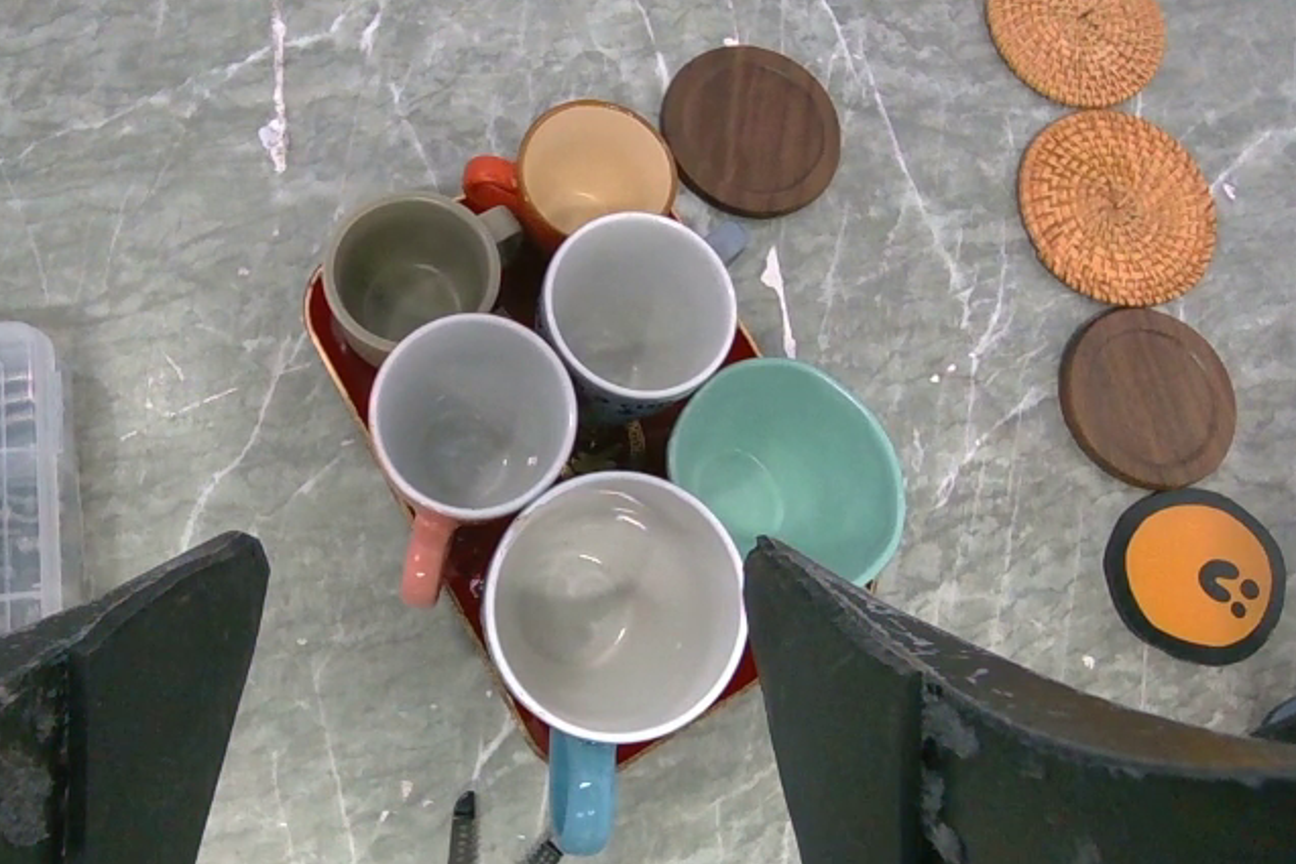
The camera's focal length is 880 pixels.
Distance between the dark brown coaster @ <749, 114> and the black orange-faced coaster @ <1193, 553> please
Reply in plain English.
I get 29.6 cm.
Is the black orange-faced coaster @ <1193, 553> small enough across to fit a 15 cm opening?
yep
I'd like to know the distance between the woven coaster @ <1073, 9> and the red tray @ <623, 450>. Reply in plain English.
roughly 35.2 cm
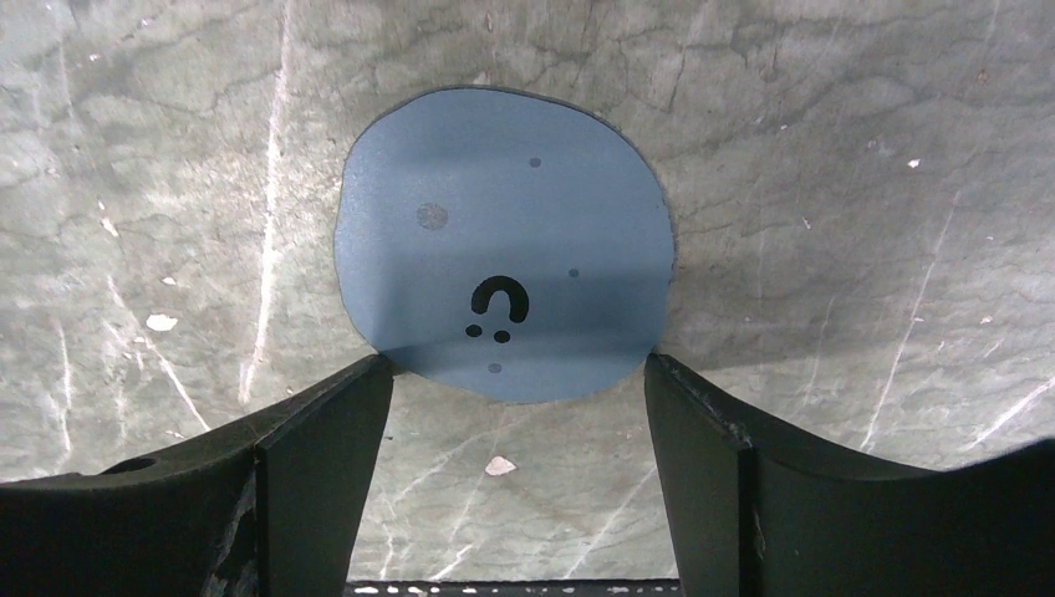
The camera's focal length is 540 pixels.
Is the blue coaster small enough across to fit a 4 cm opening?
nope
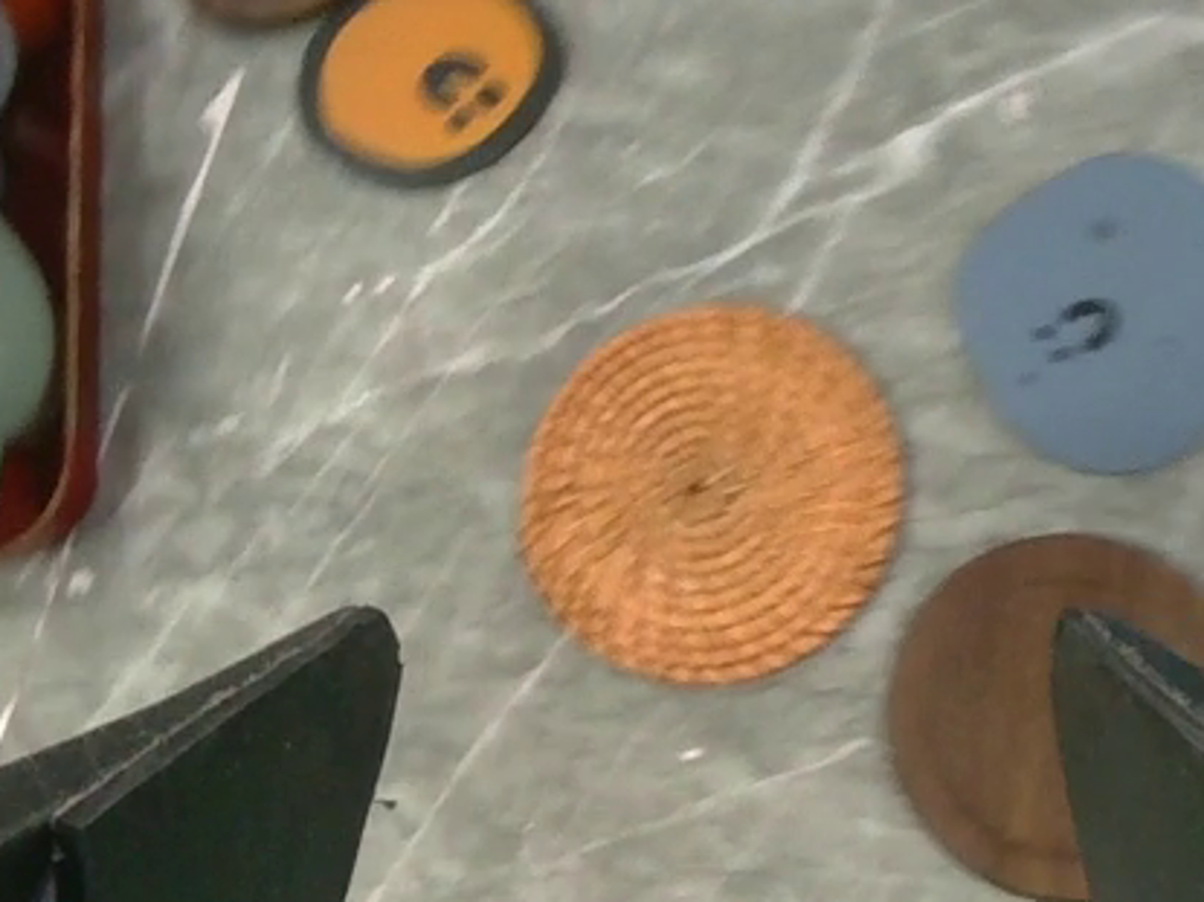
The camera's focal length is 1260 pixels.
Is the woven coaster @ <715, 482> small enough across to fit a 6 cm opening?
nope
